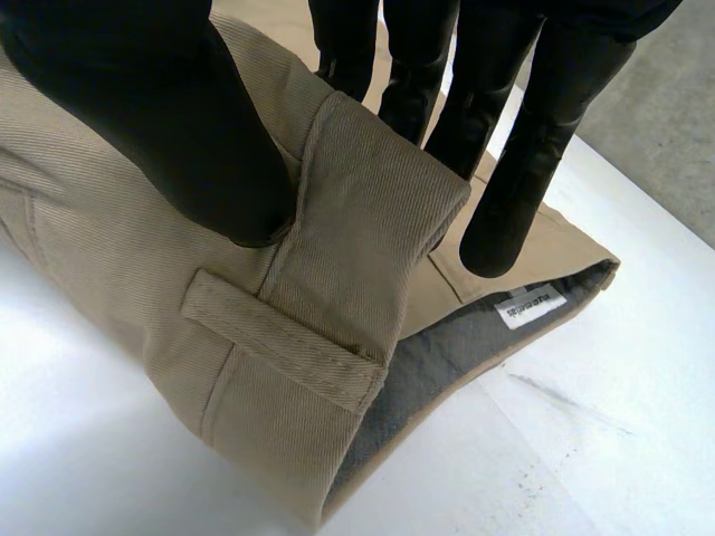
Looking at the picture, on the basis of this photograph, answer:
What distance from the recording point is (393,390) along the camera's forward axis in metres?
0.186

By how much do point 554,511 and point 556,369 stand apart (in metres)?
0.083

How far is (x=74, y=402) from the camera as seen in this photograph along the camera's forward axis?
0.146 metres

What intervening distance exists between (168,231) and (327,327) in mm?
51

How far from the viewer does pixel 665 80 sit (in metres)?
0.568

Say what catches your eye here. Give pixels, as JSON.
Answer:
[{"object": "waistband", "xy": [358, 235]}]

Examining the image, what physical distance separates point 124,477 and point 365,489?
0.079 meters

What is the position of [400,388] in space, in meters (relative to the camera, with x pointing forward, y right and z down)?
(0.187, 0.020, 0.053)

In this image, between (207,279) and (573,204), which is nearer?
(207,279)

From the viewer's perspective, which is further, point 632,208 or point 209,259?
point 632,208

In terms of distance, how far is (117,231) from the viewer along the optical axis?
12.3 cm

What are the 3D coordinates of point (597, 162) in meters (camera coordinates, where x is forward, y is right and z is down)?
(0.593, 0.330, -0.138)

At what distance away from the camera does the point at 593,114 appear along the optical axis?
634mm

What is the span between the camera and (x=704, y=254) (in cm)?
53.4

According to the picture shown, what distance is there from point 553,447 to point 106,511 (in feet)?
0.604

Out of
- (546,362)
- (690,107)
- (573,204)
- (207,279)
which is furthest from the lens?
(690,107)

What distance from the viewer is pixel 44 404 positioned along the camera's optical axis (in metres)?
0.142

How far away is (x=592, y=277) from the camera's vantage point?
28.8 centimetres
